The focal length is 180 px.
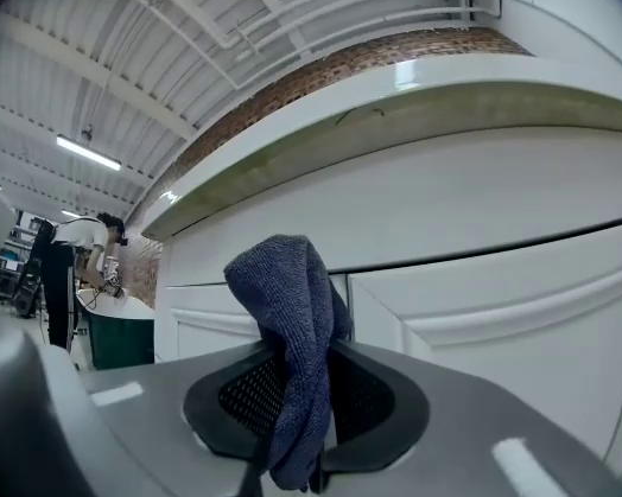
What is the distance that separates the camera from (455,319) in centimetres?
8.0

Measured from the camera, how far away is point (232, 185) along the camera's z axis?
164 millimetres

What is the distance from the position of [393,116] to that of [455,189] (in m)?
0.063

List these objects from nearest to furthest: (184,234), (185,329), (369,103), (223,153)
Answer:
(369,103) < (223,153) < (185,329) < (184,234)

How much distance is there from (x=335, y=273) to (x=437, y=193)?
0.287ft

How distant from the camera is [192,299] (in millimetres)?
190

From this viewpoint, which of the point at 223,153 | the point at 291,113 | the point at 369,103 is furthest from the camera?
the point at 223,153

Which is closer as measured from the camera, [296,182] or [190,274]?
[296,182]

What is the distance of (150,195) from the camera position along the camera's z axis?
7.462 ft

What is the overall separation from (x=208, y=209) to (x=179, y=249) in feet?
0.313

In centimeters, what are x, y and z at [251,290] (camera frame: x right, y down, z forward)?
(-3.4, 2.3, 9.6)

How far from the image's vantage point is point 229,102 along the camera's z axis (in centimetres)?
163.4

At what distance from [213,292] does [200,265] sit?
0.048m

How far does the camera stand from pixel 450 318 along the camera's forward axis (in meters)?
0.082

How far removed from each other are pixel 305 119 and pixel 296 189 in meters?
0.058

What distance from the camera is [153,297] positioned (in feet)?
4.102

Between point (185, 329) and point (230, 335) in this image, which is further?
point (185, 329)

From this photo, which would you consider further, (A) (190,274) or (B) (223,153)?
(A) (190,274)

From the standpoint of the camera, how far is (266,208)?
16.5cm

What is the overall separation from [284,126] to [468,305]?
0.564ft

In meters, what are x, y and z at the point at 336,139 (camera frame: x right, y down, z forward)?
(0.019, -0.081, 0.121)

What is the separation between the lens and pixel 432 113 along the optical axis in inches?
3.60

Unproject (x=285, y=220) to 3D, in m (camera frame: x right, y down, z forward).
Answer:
(-0.022, -0.024, 0.152)
